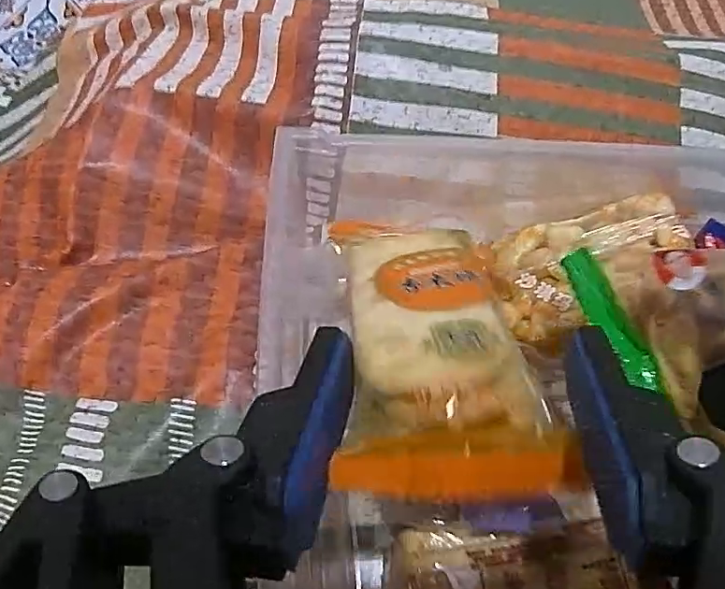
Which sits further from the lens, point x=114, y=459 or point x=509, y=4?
point x=509, y=4
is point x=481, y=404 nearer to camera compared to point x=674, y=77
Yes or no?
Yes
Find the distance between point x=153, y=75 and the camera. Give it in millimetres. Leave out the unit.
273
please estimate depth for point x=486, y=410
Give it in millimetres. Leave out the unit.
114
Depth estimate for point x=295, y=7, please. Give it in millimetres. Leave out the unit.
302
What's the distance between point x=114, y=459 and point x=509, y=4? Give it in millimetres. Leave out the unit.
325
